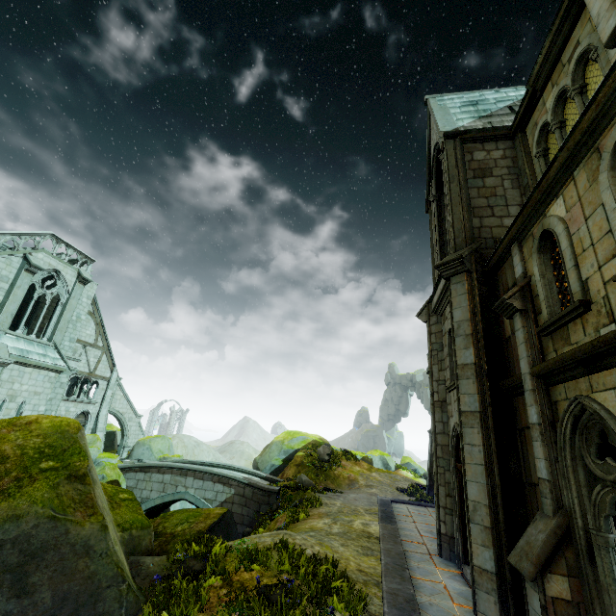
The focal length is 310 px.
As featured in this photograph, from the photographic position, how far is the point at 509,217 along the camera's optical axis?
32.8ft

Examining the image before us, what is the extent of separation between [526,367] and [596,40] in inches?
305

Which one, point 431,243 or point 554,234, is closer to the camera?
point 554,234

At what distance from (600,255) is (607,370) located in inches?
70.9

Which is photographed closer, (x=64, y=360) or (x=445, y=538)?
(x=445, y=538)

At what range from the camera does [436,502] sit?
10.4 meters

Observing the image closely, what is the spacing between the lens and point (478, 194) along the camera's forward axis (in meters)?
10.5

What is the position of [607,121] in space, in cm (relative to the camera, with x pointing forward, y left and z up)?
(475, -462, 287)

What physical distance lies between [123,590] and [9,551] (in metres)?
2.11

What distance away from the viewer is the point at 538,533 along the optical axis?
5.59 metres

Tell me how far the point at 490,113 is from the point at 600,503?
45.9 feet

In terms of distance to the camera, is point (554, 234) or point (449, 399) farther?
point (449, 399)

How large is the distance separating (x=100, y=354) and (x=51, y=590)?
2564 cm

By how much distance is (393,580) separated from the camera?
24.7 feet

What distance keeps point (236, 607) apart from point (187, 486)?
15.9 meters

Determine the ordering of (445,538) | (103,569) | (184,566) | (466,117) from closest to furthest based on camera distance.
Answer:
(103,569)
(184,566)
(445,538)
(466,117)

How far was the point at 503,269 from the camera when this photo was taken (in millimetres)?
8609

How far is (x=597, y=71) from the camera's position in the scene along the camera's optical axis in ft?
29.0

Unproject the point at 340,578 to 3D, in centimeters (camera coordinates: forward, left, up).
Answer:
(719, -75, -632)

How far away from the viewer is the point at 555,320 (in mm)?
5812

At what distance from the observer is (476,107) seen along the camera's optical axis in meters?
13.5

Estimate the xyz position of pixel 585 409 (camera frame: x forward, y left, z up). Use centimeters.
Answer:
(523, -472, -172)

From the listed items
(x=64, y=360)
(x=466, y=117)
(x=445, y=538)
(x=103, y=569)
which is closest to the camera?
(x=103, y=569)
